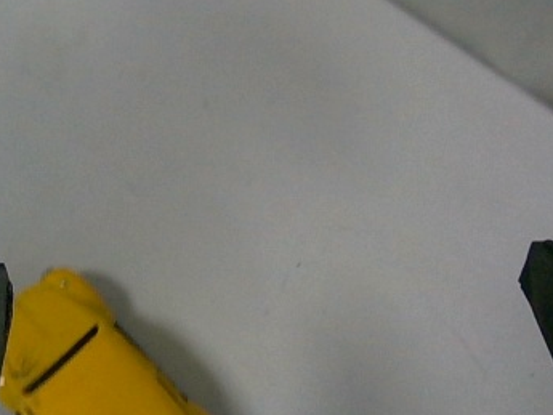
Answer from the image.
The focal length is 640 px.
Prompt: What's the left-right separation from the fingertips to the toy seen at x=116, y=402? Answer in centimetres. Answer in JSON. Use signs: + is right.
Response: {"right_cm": -2.9}

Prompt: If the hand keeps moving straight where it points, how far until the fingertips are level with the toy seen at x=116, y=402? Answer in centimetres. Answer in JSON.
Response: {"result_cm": 4.6}

